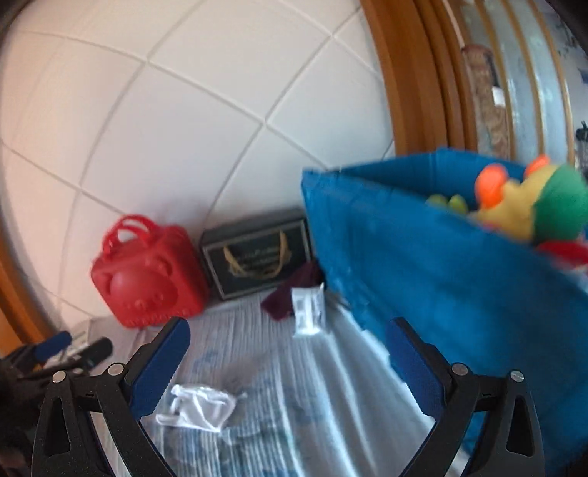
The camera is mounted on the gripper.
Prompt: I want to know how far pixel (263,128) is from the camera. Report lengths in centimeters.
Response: About 57.7 centimeters

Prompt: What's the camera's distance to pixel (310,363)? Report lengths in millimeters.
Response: About 359 millimeters

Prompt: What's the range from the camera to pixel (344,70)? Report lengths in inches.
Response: About 22.8 inches

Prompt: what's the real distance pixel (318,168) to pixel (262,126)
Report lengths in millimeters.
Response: About 198 millimeters

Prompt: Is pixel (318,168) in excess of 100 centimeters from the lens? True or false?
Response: False

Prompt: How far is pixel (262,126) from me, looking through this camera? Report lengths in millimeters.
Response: About 575 millimeters

